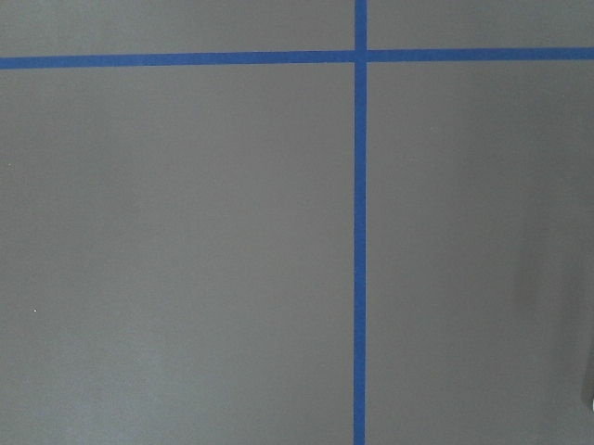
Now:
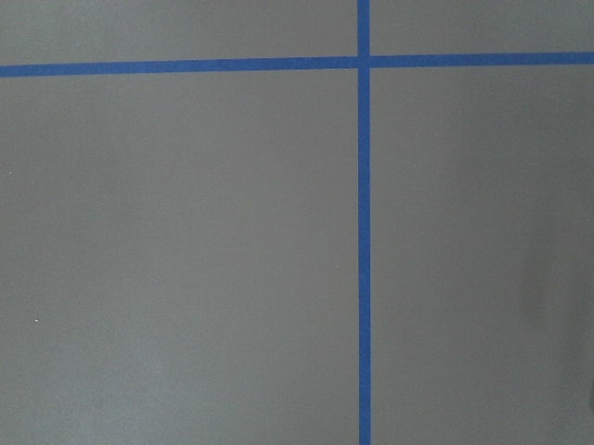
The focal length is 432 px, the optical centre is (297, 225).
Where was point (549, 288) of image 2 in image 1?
[543, 282]
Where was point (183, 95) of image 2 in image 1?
[181, 88]
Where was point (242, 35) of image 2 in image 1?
[240, 29]
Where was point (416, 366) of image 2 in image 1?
[410, 358]
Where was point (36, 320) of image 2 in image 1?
[35, 310]
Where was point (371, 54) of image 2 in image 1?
[368, 48]
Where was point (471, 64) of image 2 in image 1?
[467, 59]
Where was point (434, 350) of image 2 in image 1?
[428, 343]
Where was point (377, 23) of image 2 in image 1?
[374, 18]
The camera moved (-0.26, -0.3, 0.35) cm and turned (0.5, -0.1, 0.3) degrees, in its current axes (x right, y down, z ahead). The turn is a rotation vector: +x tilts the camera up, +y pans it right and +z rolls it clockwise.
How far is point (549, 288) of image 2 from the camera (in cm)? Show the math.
Match in image 1: (543, 282)
Lens distortion: small
With the camera's turn undone = (543, 282) rotated by (-0.5, 0.1, -0.3) degrees = (545, 285)
Parallax in x = 545 - 549 = -4 px, too small to triangulate
Depth ≈ 36.0 cm
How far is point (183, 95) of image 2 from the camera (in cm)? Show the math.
Match in image 1: (181, 88)
Lens distortion: small
With the camera's turn undone = (181, 88) rotated by (-0.5, 0.1, -0.3) degrees = (181, 93)
Parallax in x = 181 - 183 = -2 px, too small to triangulate
Depth ≈ 36.5 cm
